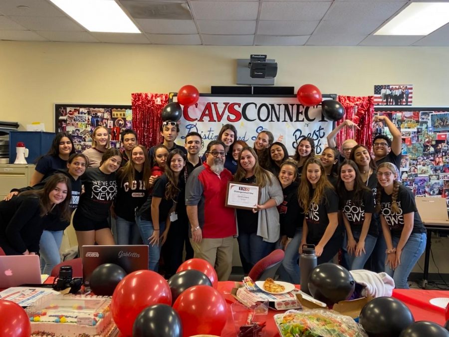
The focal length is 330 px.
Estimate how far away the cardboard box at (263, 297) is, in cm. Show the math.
Edge pixels: (234, 296), (298, 302)
True size ≈ 32.7 cm
Apparent size = √((298 − 234)² + (302 − 296)²) = 64 px
Distance = focal length × true size / apparent size = 330 × 32.7 / 64 = 168.6 cm
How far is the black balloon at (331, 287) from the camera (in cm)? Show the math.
Edge pixels: (308, 284), (355, 284)
True size ≈ 22.3 cm
Apparent size = 355 − 308 = 47 px
Distance = focal length × true size / apparent size = 330 × 22.3 / 47 = 156.6 cm
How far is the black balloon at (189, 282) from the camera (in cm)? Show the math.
Edge pixels: (171, 295), (209, 279)
True size ≈ 19.0 cm
Apparent size = √((209 − 171)² + (295 − 279)²) = 41 px
Distance = focal length × true size / apparent size = 330 × 19.0 / 41 = 152.9 cm
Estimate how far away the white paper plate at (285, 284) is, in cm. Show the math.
Edge pixels: (256, 285), (295, 285)
True size ≈ 21.9 cm
Apparent size = 295 − 256 = 39 px
Distance = focal length × true size / apparent size = 330 × 21.9 / 39 = 185.3 cm
